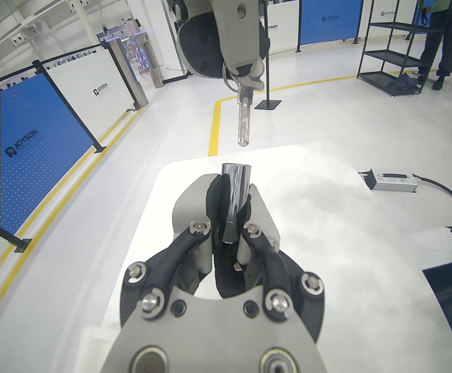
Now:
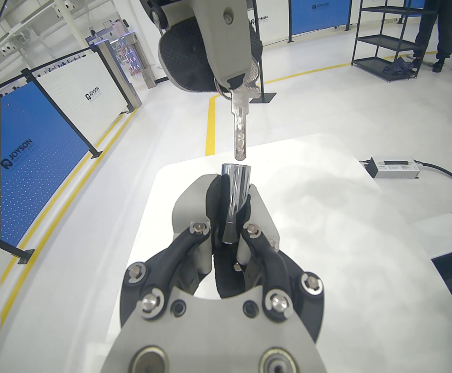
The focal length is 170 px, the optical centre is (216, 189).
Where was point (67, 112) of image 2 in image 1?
[74, 106]
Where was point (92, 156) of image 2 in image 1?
[96, 150]
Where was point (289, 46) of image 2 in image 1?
[297, 56]
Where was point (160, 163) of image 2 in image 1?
[163, 162]
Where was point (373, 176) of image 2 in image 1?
[371, 187]
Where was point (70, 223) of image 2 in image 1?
[69, 215]
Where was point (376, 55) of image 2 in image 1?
[382, 70]
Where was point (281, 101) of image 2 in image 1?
[286, 109]
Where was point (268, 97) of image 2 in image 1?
[273, 104]
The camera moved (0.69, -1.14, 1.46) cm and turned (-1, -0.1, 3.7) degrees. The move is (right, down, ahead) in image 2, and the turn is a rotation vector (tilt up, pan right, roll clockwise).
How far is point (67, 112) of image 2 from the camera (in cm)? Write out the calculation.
Same point in image 1: (74, 106)
Lens distortion: too large to triangulate
Depth by eye ~ 204.5 cm
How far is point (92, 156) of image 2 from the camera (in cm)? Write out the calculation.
Same point in image 1: (96, 150)
Lens distortion: small
With the camera's turn undone = (96, 150) rotated by (1, 0.1, -3.7) degrees = (94, 155)
Shift in x = 94 - 92 = 2 px, too small to triangulate
Depth by eye ~ 241.3 cm
